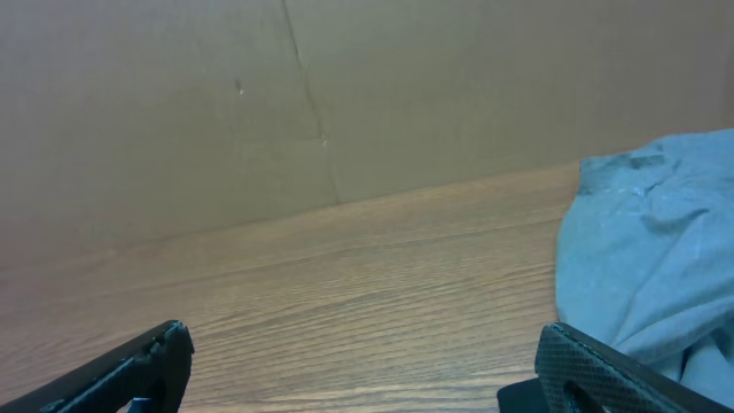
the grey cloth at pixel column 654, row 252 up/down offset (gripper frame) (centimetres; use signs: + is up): -9.4
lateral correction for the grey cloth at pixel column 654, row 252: right
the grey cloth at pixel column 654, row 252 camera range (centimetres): 30.9
